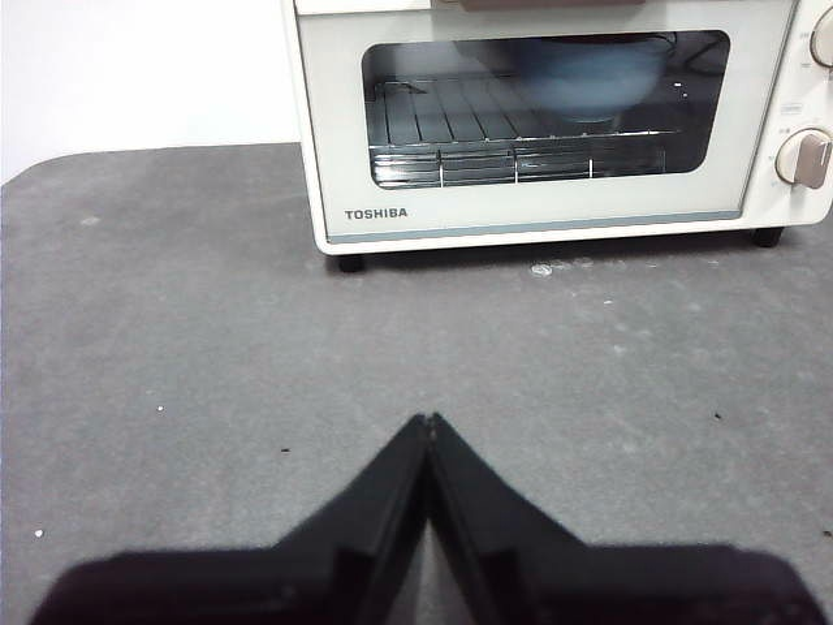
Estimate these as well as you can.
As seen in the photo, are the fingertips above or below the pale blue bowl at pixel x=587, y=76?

Below.

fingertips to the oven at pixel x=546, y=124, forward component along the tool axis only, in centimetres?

28.8 cm.

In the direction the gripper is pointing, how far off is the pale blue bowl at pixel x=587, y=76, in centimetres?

28.2 cm.

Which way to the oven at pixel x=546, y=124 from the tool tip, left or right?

Right.

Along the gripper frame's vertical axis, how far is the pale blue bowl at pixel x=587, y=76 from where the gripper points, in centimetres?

Up 8.0 cm.

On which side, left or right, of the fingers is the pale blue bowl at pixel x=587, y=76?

Right.

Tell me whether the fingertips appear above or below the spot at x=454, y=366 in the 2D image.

Below.

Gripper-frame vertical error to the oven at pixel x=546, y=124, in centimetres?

Up 5.2 cm.

